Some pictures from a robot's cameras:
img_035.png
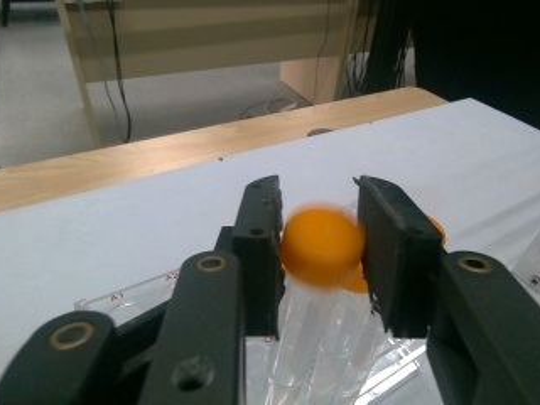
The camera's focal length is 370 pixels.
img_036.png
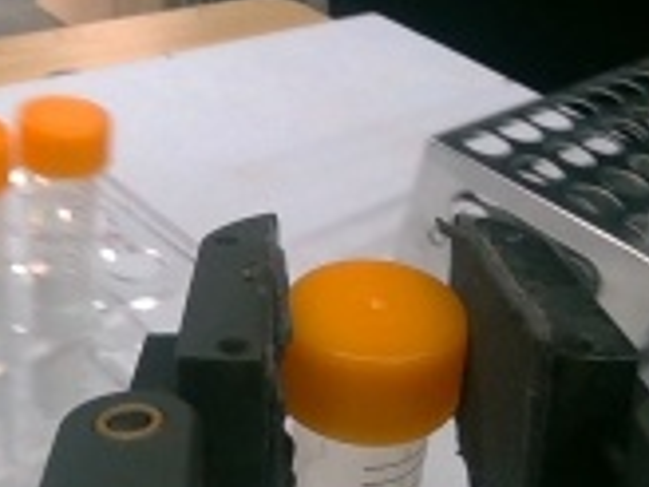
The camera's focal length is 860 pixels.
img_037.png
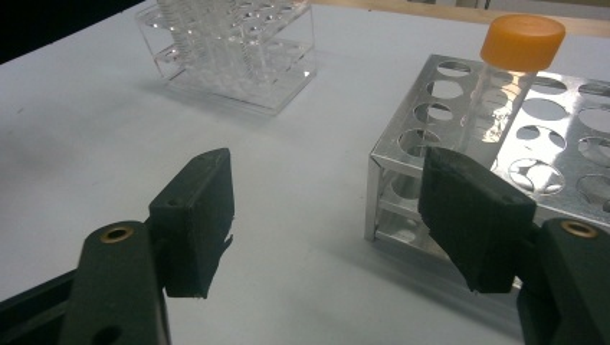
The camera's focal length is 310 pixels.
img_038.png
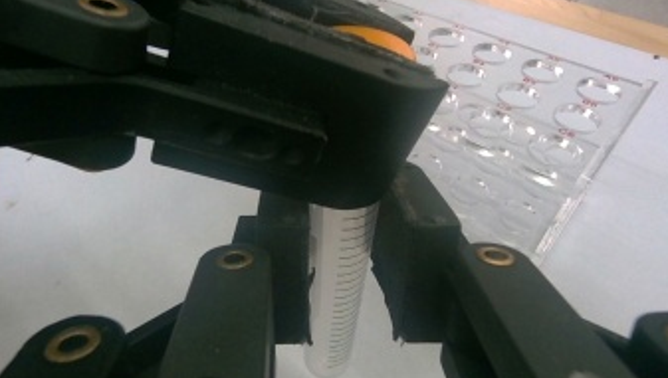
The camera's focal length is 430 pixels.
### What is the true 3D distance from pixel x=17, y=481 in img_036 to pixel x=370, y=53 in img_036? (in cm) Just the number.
42.4

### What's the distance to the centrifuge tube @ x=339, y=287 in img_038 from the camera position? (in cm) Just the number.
10.9

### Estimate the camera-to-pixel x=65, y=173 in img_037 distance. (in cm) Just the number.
26.5

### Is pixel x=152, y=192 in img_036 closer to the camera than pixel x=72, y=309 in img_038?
No

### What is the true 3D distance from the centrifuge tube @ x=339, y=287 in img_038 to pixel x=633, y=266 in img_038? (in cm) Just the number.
17.3

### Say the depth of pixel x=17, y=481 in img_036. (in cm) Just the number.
23.5

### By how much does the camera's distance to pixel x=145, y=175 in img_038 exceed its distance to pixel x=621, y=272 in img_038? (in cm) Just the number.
4.3

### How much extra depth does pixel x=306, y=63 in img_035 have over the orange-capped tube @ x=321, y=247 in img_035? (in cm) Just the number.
194.0

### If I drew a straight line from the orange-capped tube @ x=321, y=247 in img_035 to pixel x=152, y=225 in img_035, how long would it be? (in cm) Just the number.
22.7

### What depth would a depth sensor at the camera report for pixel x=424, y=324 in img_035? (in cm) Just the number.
7.9

